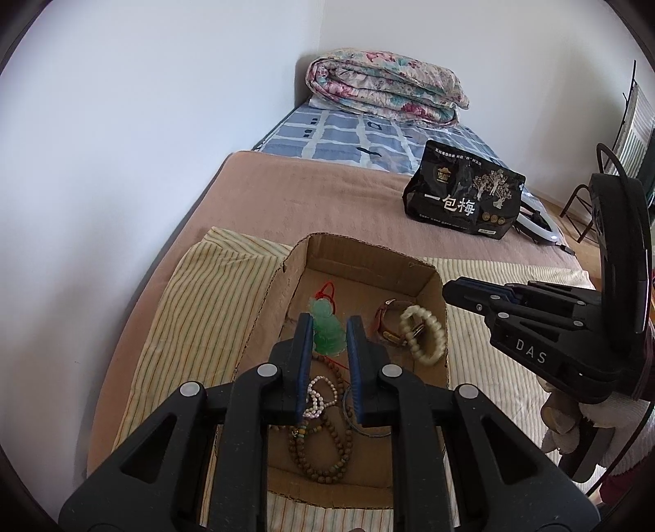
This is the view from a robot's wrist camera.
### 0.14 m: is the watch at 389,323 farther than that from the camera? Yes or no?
Yes

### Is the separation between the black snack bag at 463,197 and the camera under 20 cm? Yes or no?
No

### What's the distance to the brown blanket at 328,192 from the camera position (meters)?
I'd estimate 0.469 m.

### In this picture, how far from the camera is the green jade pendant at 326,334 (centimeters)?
Somewhere near 12.1 cm.

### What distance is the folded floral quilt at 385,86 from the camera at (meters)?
0.887 m or so.

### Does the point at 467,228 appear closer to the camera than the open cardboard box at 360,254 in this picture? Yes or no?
No

